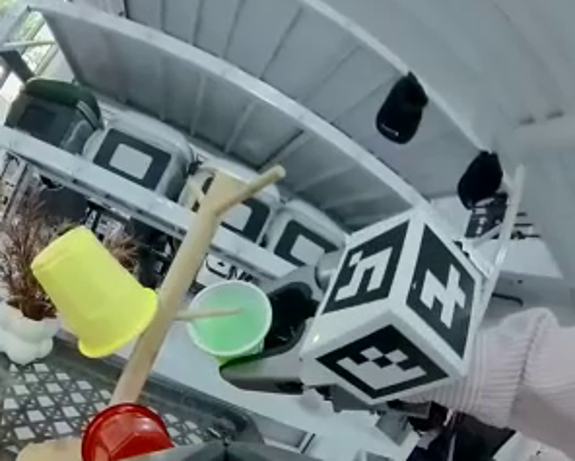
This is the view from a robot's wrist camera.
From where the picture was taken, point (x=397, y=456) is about 97.8 cm away.
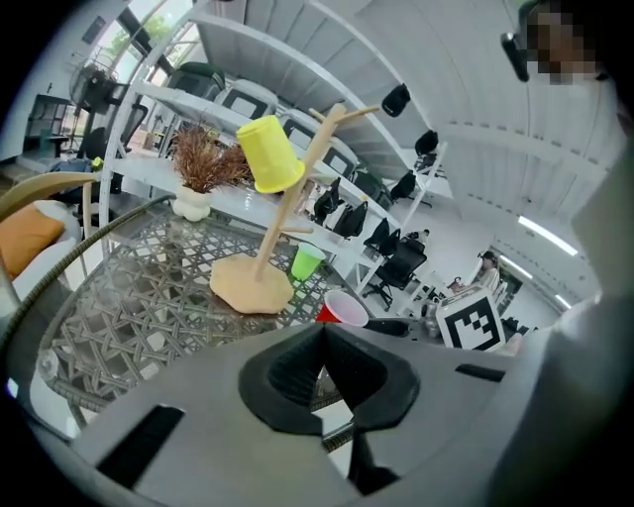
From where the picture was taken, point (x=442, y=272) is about 343.4 cm away.
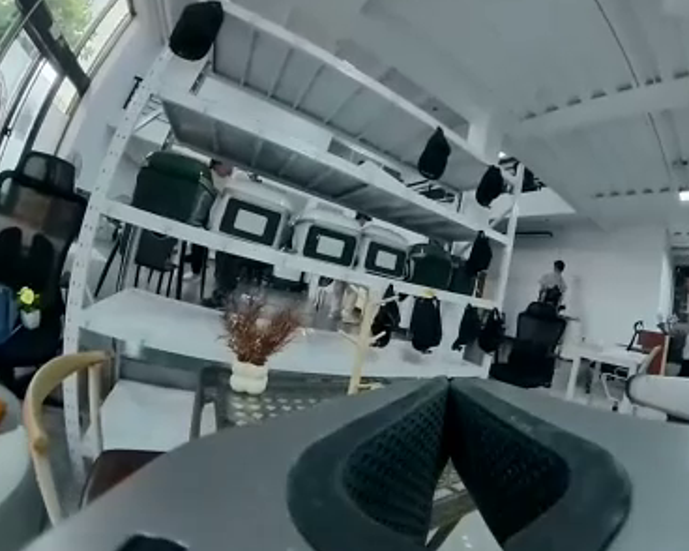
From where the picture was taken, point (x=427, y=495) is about 9.1 cm away.
